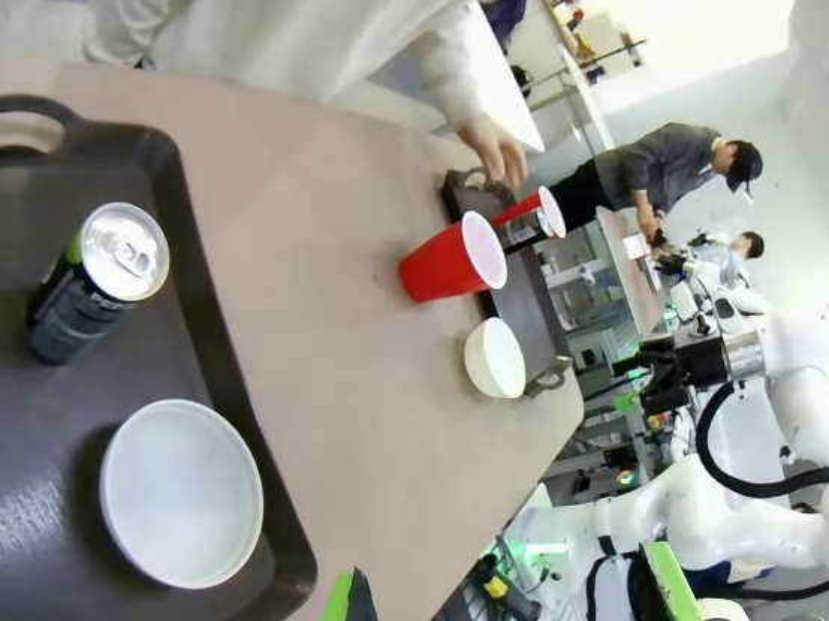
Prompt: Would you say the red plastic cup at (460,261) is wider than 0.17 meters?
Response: no

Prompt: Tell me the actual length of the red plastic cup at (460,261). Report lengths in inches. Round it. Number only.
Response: 5

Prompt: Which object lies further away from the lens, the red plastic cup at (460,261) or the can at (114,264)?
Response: red plastic cup

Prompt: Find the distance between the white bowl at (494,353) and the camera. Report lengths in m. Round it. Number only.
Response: 0.76

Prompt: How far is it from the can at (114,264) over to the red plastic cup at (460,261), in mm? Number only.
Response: 443

